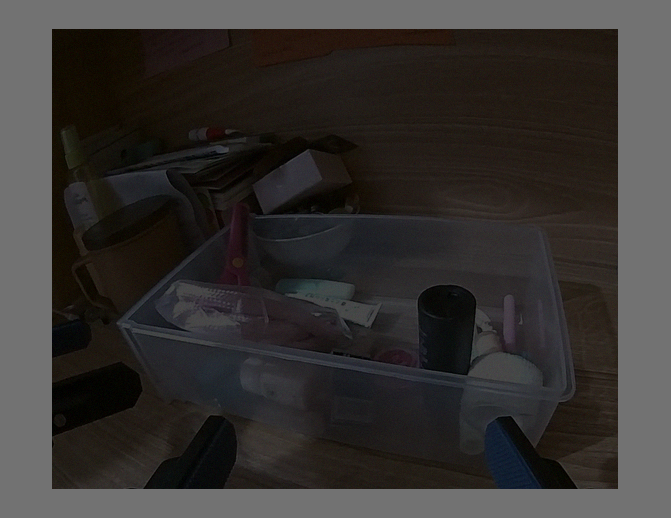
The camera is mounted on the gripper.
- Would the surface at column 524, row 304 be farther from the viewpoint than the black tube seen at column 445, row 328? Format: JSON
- {"answer": true}
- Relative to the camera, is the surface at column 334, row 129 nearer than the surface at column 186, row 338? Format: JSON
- {"answer": false}
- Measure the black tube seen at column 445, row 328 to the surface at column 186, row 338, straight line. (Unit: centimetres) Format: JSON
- {"answer_cm": 13.5}
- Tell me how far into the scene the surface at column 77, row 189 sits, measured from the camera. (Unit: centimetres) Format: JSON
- {"answer_cm": 31.8}
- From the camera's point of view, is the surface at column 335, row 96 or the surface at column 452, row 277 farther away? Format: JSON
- {"answer": "surface at column 335, row 96"}
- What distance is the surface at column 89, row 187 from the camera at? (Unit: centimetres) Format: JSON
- {"answer_cm": 32.1}
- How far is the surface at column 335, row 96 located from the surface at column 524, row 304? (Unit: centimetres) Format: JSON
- {"answer_cm": 26.6}
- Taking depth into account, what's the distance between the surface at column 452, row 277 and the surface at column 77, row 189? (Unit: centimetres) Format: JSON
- {"answer_cm": 37.1}
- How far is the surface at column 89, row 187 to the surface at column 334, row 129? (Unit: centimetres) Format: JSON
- {"answer_cm": 25.9}
